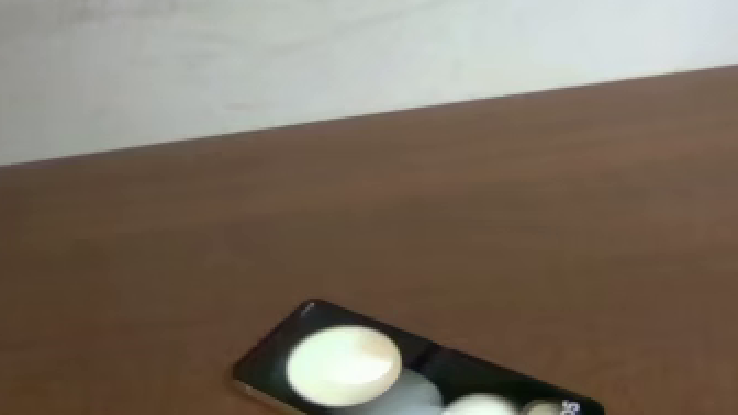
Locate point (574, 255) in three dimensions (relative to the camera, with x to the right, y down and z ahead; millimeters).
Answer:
(119, 28, 423)

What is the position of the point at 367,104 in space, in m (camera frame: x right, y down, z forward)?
(-0.002, -0.090, 0.623)

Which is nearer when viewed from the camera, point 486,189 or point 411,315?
point 411,315

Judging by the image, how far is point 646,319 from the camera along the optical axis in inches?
14.50

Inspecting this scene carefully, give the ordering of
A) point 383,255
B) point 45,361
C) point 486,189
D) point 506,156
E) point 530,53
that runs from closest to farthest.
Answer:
1. point 45,361
2. point 383,255
3. point 486,189
4. point 506,156
5. point 530,53

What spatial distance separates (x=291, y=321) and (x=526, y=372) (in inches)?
4.87

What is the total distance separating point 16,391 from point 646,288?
1.113 feet

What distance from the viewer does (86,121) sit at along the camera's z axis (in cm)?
60.5

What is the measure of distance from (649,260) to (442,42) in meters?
0.273

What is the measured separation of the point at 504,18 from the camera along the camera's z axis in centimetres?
59.8

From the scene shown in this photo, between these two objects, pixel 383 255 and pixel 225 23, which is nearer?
pixel 383 255

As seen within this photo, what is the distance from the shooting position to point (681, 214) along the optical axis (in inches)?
17.67

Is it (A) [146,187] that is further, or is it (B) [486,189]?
(A) [146,187]

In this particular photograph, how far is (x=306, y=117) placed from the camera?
0.623 metres

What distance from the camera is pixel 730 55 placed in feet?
2.082

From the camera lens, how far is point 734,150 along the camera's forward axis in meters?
0.510

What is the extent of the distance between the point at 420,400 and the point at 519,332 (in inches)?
2.88

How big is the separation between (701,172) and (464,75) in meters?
0.212

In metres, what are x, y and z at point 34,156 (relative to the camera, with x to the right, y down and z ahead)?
(-0.297, -0.045, 0.615)

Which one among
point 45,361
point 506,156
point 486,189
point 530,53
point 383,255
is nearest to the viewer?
point 45,361

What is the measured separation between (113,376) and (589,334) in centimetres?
24.6

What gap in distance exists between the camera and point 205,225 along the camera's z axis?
495mm

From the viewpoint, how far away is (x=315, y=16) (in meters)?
0.582
